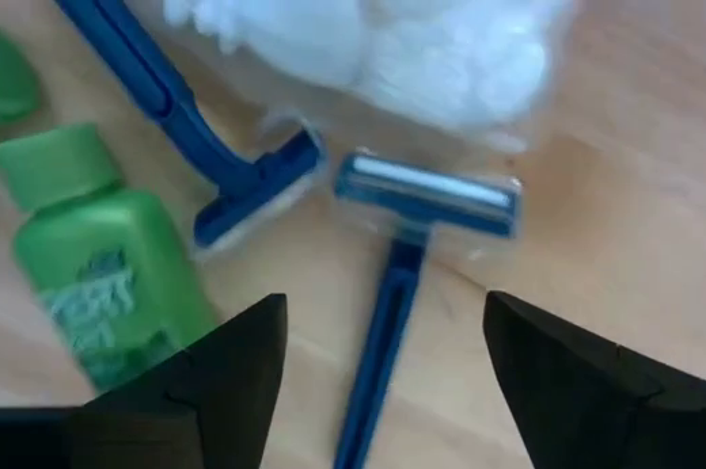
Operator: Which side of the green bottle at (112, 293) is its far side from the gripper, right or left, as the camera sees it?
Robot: left
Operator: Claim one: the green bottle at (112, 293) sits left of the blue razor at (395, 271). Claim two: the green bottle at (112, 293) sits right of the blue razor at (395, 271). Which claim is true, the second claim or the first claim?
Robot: the first claim
